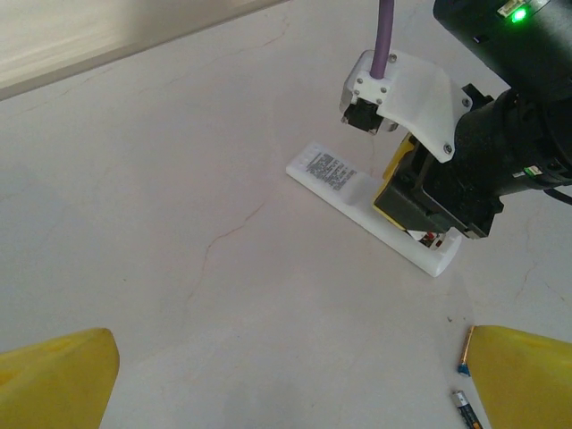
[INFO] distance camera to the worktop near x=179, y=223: 34.7 cm
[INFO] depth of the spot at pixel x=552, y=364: 6.9 cm
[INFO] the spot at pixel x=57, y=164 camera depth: 37.5 cm
